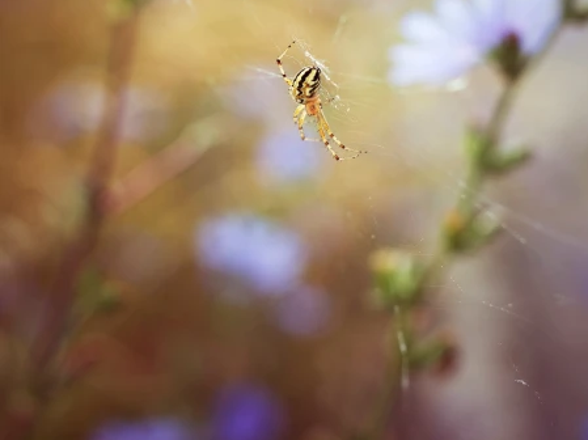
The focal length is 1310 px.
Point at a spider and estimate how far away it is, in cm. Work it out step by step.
Location: (312, 105)
Edges: (284, 50), (341, 161)
Size in pixels = √((341 - 284)² + (161 - 50)²) = 125 px
Physical size ≈ 2.3 cm
Depth = focal length × physical size / size in pixels = 1310 × 2.3 / 125 = 24.1 cm
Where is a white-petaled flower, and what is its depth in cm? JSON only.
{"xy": [479, 22], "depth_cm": 24.5}
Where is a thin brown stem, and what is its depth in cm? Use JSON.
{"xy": [123, 59], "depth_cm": 31.4}
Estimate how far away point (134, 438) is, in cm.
38.4
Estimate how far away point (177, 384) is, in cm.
40.9
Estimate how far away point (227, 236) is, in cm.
43.0
